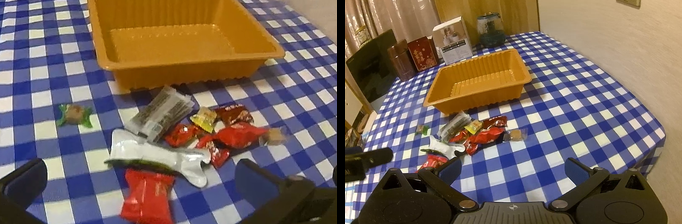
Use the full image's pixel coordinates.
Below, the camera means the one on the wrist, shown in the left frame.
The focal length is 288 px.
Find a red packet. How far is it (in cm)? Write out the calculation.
Pixel: (149, 204)
Edges: (125, 197), (170, 204)
Apparent size = √((170 - 125)² + (204 - 197)²) = 46 px
Real size ≈ 4.3 cm
Distance from the camera = focal length · real size / apparent size = 288 · 4.3 / 46 = 26.9 cm
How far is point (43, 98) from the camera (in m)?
0.38
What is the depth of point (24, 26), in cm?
49.9
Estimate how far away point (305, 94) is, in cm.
42.1
